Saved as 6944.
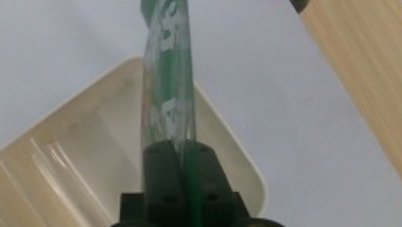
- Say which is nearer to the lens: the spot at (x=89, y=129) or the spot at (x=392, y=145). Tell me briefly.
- The spot at (x=89, y=129) is nearer.
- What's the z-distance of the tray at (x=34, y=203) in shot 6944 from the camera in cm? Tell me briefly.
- It's roughly 30.9 centimeters from the lens.
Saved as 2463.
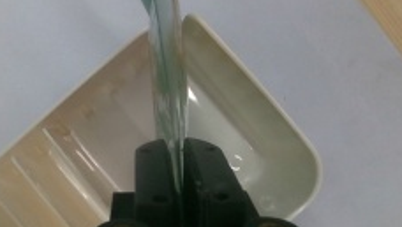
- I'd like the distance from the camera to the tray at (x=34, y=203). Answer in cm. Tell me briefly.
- It's roughly 28.1 centimeters from the lens.
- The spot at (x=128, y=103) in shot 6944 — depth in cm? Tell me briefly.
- The depth is 32.4 centimeters.
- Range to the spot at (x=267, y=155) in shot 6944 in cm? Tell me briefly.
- Maybe 34.2 centimeters.
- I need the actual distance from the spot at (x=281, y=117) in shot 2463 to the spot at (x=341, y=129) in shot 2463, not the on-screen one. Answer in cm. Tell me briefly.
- roughly 10.8 centimeters
